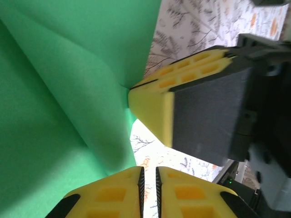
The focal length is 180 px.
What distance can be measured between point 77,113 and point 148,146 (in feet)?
0.255

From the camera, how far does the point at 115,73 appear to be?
0.348 feet

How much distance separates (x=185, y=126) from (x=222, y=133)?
2.0 cm

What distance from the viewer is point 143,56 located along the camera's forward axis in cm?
12.0

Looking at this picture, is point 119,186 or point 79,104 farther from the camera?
point 79,104

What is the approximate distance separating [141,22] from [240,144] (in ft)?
0.308

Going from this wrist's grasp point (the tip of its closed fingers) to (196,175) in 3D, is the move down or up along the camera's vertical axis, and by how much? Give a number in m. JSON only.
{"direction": "down", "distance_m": 0.068}

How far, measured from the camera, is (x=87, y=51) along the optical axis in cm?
9.0

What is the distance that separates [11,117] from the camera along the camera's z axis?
0.072 metres

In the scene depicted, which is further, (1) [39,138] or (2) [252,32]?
(2) [252,32]

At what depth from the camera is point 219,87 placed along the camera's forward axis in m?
0.080

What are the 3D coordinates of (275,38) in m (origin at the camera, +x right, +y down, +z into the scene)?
(0.342, -0.189, 0.466)

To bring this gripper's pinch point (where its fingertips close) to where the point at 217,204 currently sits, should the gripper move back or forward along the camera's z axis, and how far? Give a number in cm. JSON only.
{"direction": "back", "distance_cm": 3.7}

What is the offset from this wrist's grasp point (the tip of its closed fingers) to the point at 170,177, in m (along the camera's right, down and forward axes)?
(0.008, -0.005, -0.017)

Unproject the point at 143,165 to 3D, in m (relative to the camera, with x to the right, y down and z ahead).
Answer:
(-0.004, 0.049, 0.154)

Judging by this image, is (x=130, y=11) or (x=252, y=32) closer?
(x=130, y=11)

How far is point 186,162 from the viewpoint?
0.226 metres

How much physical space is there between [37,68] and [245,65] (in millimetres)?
89

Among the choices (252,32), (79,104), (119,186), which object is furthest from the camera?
(252,32)

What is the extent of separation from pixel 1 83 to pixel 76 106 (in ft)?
0.102

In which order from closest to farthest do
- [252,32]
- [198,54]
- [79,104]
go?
[79,104], [198,54], [252,32]

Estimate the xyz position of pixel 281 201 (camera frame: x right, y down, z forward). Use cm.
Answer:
(6.3, 4.4, 8.3)

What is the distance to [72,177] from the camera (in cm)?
10.3

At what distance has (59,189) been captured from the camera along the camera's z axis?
9.8 cm

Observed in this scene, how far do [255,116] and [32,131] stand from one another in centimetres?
10.9

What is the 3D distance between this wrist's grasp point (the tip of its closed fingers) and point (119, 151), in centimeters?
3.2

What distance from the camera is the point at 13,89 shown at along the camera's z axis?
7.0cm
